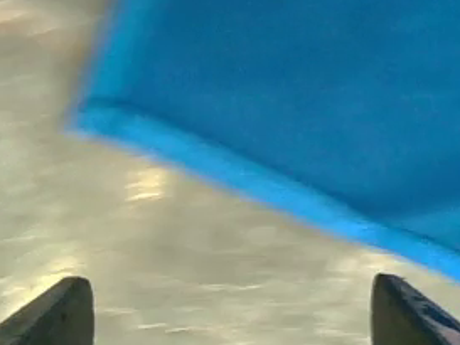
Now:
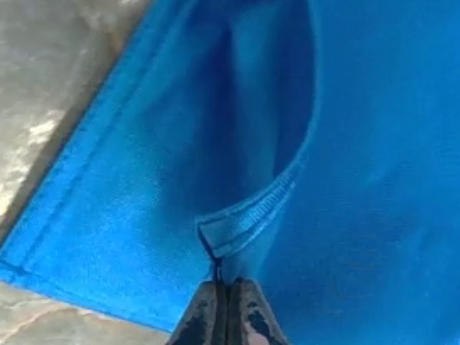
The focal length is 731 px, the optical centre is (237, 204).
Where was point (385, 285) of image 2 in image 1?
[426, 51]
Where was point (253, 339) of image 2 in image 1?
on the gripper
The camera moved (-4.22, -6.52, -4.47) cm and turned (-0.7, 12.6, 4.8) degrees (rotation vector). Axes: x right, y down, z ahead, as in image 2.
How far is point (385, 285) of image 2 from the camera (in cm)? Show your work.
In image 1: (426, 51)
Lens distortion: small
Corrected for the turn = (426, 51) rotated by (0.7, -12.6, -4.8) degrees = (248, 38)
Shift in y = 38 - 285 = -247 px
Pixels from centre = 38 - 204 = -166 px
Depth = (focal length × move down - pixels from centre × move ahead) / shift = (731 × (-6.52) - (-166) × (-4.47)) / (-247) = (-4766.12 - 742.02) / (-247) = -5508.14 / (-247) = 22.3 cm
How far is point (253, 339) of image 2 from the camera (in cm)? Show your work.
In image 1: it moves with the camera, so can't triangulate
Depth by eye ≈ 10.8 cm
